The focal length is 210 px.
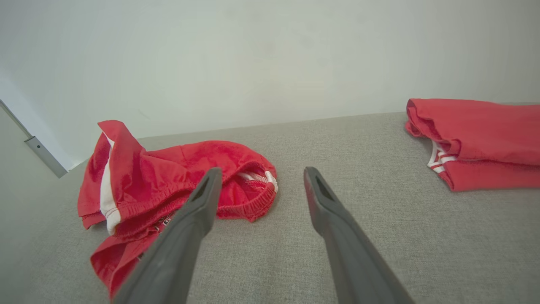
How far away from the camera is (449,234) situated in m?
0.163

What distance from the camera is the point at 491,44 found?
377mm

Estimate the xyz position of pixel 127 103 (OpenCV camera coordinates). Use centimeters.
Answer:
(-47.0, -15.6, 67.6)

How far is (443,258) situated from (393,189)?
0.240 ft

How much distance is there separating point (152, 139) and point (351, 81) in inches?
19.39

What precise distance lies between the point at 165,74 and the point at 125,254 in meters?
0.525

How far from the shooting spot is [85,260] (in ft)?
0.752

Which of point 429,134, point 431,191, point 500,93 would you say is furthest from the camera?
point 500,93

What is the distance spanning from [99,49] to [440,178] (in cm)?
84.3

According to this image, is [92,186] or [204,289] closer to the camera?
[204,289]

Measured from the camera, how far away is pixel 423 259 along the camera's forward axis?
0.502ft

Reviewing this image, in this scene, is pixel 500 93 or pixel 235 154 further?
pixel 500 93

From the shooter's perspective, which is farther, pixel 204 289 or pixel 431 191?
pixel 431 191

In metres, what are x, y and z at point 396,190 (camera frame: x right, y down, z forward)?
(0.130, 0.040, 0.209)

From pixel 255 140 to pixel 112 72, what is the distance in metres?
0.573

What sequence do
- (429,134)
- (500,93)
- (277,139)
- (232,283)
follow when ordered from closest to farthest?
(232,283), (429,134), (277,139), (500,93)

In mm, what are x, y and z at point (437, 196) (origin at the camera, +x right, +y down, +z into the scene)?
(160, 44, 193)

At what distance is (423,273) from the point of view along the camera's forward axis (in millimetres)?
146

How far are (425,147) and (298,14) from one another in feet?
1.188

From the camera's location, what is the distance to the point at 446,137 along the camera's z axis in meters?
0.218

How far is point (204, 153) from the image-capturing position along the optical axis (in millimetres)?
281

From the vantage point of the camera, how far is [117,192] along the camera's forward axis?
0.206m

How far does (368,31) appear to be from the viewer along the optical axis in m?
0.421
